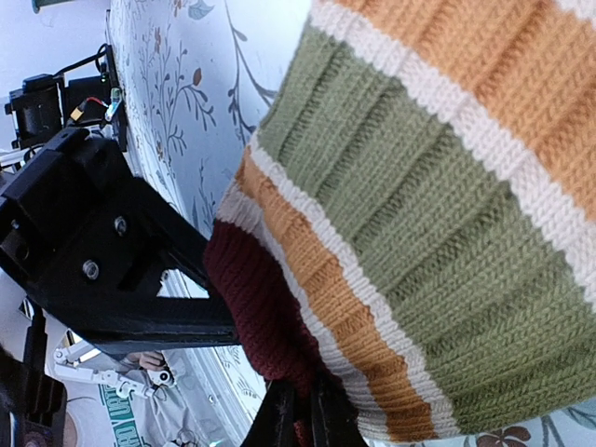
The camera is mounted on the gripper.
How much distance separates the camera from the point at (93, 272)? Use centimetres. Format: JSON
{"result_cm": 9.9}
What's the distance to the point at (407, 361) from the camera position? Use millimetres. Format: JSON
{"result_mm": 60}
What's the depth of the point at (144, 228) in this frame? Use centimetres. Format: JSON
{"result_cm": 11.9}
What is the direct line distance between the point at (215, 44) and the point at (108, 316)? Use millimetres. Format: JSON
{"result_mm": 106}
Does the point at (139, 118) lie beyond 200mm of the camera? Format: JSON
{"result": true}
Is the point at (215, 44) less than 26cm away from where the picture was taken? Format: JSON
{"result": true}
